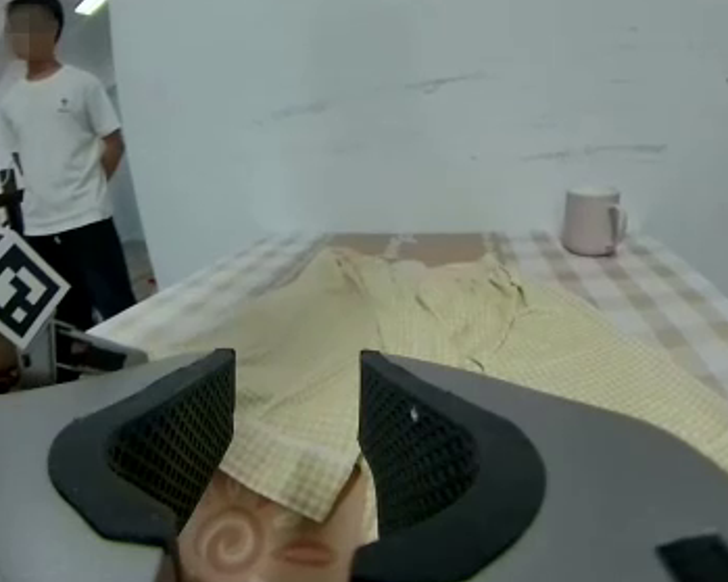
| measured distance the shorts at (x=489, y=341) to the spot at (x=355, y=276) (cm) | 23 |
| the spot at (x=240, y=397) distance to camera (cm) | 28 |
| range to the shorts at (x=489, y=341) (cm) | 31 |
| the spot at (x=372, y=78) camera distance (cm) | 52 |
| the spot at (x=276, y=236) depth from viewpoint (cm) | 71 |
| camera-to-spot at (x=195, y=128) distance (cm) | 68 |
